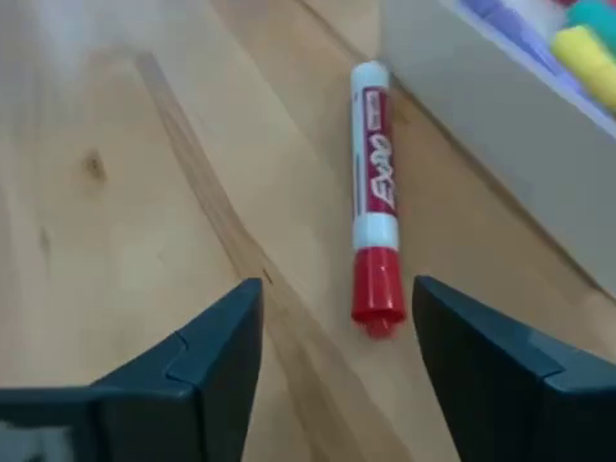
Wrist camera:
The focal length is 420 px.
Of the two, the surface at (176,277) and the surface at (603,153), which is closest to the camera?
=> The surface at (603,153).
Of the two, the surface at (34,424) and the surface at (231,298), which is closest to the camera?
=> The surface at (34,424).
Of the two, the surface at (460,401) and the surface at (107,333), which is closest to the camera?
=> The surface at (460,401).
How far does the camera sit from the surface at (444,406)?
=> 9.0 centimetres.
